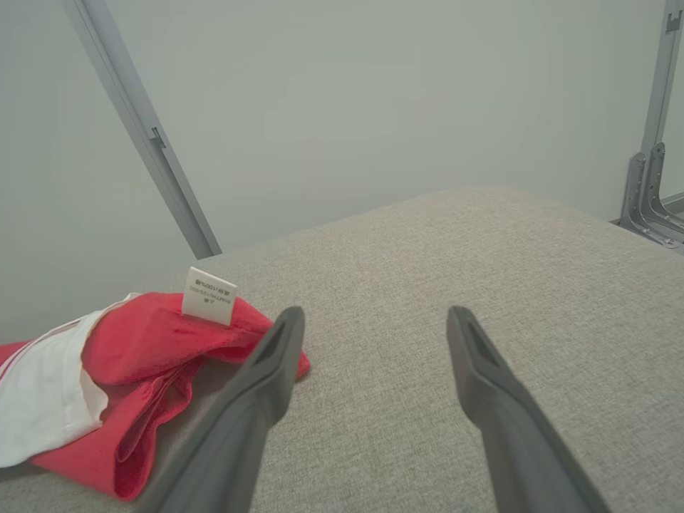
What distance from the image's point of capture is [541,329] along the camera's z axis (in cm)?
20.9

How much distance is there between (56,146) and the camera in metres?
0.641

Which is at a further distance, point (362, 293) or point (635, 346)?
point (362, 293)

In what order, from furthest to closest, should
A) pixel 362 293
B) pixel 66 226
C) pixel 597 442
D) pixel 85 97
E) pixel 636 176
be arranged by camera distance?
pixel 636 176 → pixel 66 226 → pixel 85 97 → pixel 362 293 → pixel 597 442

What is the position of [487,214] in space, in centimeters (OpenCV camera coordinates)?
(15.6, -4.5, 37.1)

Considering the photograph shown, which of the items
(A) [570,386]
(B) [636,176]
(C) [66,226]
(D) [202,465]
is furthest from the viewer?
(B) [636,176]

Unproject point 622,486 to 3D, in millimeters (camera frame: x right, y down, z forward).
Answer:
(117, 96, 127)

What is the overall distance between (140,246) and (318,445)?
2.273ft

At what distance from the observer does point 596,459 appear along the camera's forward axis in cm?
13.9

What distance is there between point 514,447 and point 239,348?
169 mm

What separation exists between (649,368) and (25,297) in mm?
983

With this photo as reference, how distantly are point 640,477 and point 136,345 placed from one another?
0.254 meters

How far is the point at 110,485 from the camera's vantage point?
6.25 inches

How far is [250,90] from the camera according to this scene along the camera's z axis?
63.7 centimetres

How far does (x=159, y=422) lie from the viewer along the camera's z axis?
0.188 meters

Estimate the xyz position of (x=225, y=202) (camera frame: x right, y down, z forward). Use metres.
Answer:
(-0.225, -0.103, 0.712)

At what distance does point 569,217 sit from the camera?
34.3cm

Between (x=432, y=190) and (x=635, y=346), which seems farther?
(x=432, y=190)

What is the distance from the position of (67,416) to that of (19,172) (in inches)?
26.00

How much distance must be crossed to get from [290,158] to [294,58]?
0.541ft

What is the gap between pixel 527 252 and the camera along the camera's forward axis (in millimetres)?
287

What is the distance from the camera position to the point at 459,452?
15.5 cm

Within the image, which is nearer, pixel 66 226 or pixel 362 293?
pixel 362 293
